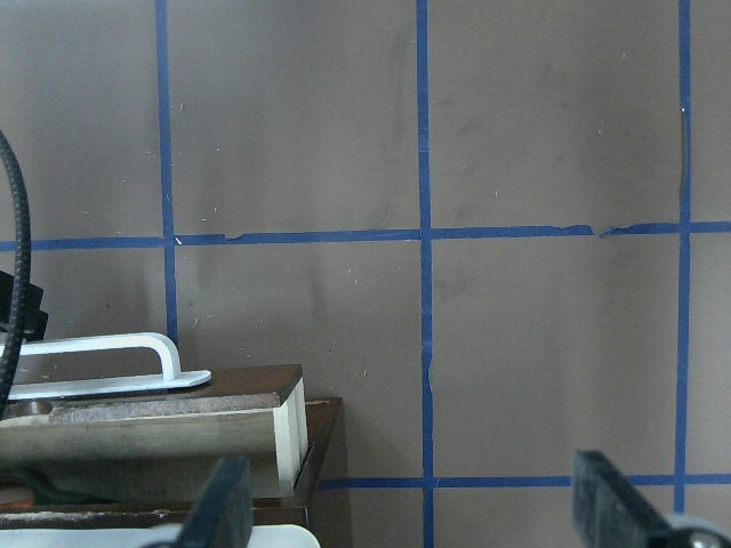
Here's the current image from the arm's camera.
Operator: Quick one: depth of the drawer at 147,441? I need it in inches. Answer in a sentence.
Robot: Relative to the camera, the drawer at 147,441 sits at a depth of 15.2 inches.
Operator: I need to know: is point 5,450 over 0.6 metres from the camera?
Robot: No
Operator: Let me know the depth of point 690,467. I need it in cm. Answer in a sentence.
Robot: Measured from the camera, point 690,467 is 50.0 centimetres away.
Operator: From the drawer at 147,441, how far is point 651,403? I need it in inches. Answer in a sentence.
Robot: In the real scene, the drawer at 147,441 and point 651,403 are separated by 17.4 inches, point to point.
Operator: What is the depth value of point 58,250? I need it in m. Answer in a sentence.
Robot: From the lens, point 58,250 is about 0.510 metres away.
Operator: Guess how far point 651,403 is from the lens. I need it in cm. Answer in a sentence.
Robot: In camera coordinates, point 651,403 has a depth of 49.8 centimetres.
